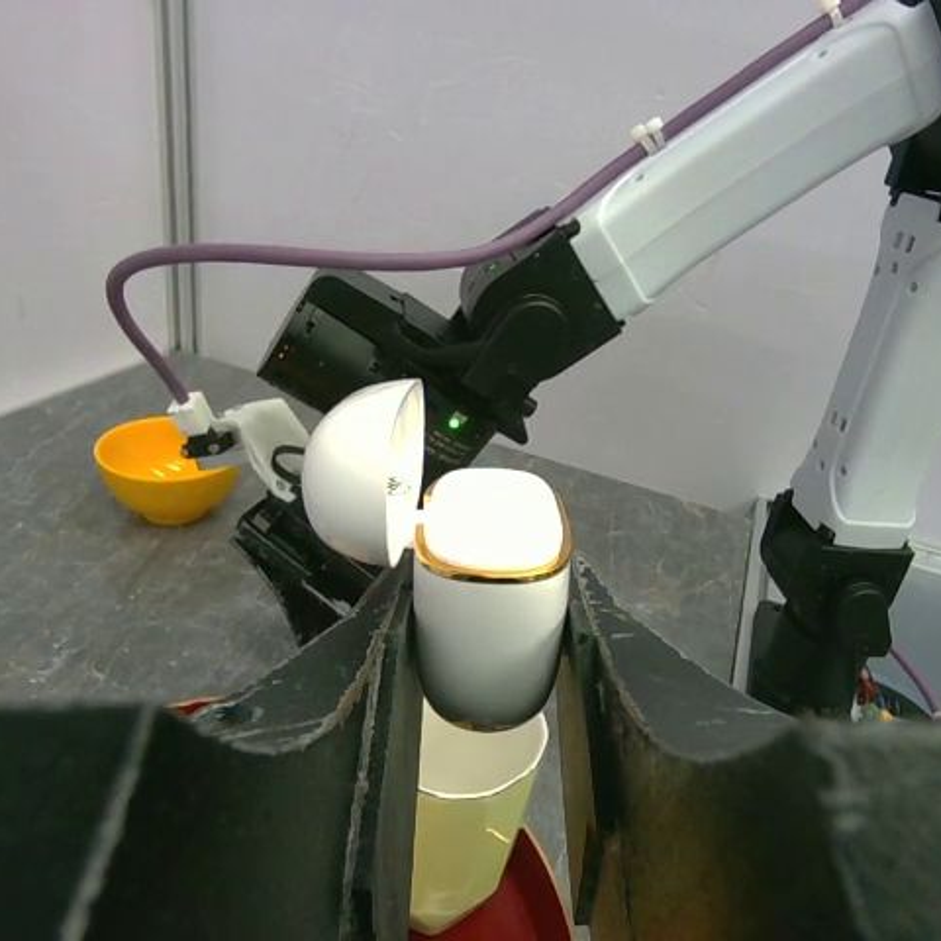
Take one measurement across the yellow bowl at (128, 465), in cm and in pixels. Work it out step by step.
True size ≈ 10.4 cm
Opposite edges: (107, 433), (210, 507)
Size in pixels = √((210 − 107)² + (507 − 433)²) = 127 px
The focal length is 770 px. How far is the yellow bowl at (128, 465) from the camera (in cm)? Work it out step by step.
Distance = focal length × true size / size in pixels = 770 × 10.4 / 127 = 63.1 cm
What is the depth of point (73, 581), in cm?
54.1
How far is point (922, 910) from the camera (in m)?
0.029
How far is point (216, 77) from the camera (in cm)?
83.8
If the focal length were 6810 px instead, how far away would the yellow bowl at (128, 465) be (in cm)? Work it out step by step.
Distance = focal length × true size / size in pixels = 6810 × 10.4 / 127 = 557.7 cm
